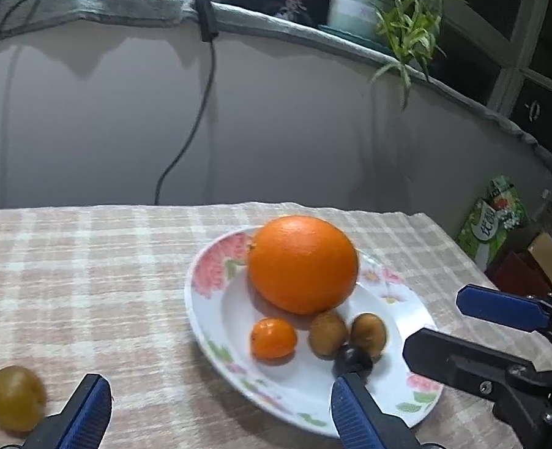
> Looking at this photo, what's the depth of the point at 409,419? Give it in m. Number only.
0.176
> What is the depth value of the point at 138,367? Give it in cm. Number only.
18.9
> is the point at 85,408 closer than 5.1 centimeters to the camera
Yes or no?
No.
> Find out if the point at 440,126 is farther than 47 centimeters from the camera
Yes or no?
Yes.
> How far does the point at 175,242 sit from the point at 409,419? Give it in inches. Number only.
8.6
